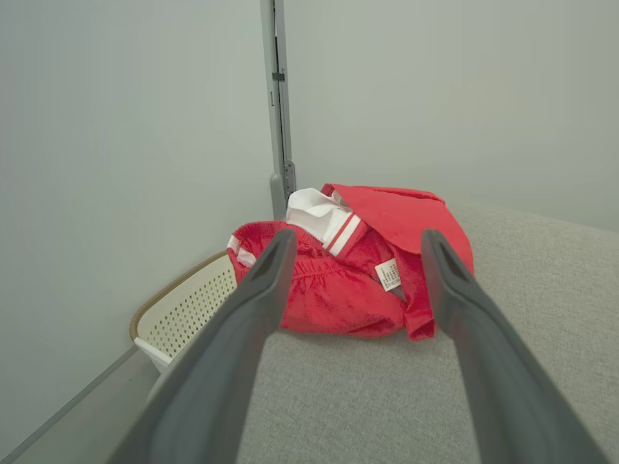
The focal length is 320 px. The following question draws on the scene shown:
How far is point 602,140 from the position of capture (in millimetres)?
575

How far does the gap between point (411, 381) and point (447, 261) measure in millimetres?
202

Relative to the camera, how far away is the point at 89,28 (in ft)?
1.417

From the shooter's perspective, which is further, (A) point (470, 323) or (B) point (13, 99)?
(B) point (13, 99)

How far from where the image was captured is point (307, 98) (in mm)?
882

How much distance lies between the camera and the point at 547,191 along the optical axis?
0.676 m

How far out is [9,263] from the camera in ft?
1.435

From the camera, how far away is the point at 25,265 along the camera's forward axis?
0.454 meters

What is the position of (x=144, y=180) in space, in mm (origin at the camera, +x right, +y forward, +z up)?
(-285, 573, 90)

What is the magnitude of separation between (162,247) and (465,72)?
0.740 meters

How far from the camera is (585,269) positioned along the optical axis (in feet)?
1.096

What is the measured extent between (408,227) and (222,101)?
0.537 meters

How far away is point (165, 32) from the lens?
52.3cm

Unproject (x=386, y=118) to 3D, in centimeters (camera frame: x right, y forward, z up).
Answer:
(20.0, 79.5, 29.5)

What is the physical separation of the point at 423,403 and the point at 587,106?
696mm

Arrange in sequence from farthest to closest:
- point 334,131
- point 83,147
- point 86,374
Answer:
point 334,131 → point 86,374 → point 83,147

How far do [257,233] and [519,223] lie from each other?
373 millimetres

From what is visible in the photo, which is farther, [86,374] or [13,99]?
[86,374]

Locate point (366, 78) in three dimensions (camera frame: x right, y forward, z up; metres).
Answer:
(0.144, 0.773, 0.388)

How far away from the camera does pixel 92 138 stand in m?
0.481

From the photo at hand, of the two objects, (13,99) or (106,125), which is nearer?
(13,99)

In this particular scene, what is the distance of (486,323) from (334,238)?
0.233 metres

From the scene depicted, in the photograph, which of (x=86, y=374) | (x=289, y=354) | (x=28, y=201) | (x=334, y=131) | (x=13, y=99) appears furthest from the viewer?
(x=334, y=131)
